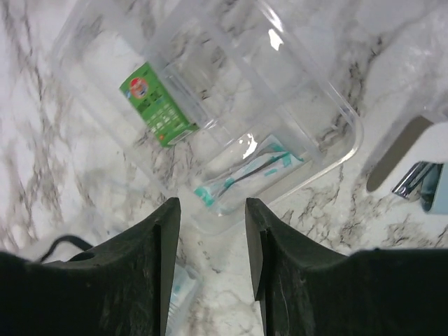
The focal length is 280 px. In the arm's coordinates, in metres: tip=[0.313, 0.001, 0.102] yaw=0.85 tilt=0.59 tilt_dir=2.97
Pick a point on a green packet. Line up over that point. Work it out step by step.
Green packet: at (158, 105)
Spot straight below the gripper: (250, 153)
Error right in the picture: about -0.066 m
Error up in the picture: about 0.039 m
Picture right, in the arm's axes = (cos(yaw), sin(yaw)) = (cos(0.85), sin(0.85)) = (0.660, 0.751)
Picture up, in the arm's axes = (-sin(yaw), cos(yaw)) = (-0.751, 0.660)
Move = error right * picture right + error up * picture up = -0.066 * (0.660, 0.751) + 0.039 * (-0.751, 0.660) = (-0.073, -0.024) m
New position = tip + move = (0.313, 0.001) + (-0.073, -0.024) = (0.240, -0.023) m
Length of the move = sqrt((-0.073)^2 + (-0.024)^2) = 0.077 m
Lined up before moving (within 0.02 m)? 0.077 >= 0.02, so no
